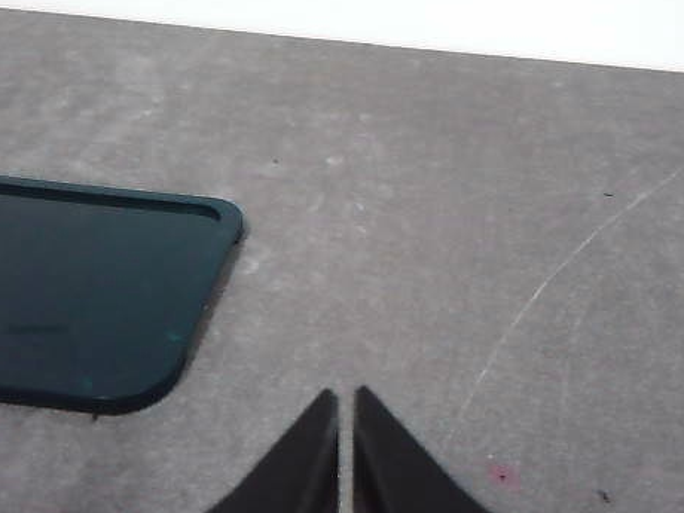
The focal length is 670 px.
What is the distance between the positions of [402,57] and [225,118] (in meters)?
0.226

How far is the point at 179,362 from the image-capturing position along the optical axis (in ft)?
0.931

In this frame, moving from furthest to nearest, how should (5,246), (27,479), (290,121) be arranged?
(290,121), (5,246), (27,479)

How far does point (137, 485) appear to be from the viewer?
0.785 feet

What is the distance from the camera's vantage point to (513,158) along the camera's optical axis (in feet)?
1.580

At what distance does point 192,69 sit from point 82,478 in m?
0.423

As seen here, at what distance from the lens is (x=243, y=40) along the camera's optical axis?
662mm

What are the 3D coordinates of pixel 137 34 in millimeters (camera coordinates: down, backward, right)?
(-216, -653, -199)

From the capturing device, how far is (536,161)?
47.9 centimetres

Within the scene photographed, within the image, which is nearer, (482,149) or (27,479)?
(27,479)

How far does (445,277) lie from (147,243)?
0.159 m

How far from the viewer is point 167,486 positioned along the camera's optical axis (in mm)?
240

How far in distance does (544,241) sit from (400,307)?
113 millimetres

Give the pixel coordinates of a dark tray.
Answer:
(18,286)

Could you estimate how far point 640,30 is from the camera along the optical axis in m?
0.649

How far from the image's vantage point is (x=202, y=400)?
0.274 metres

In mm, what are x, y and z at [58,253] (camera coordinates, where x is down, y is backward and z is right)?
(-2, -345, -145)

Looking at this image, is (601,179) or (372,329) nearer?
(372,329)
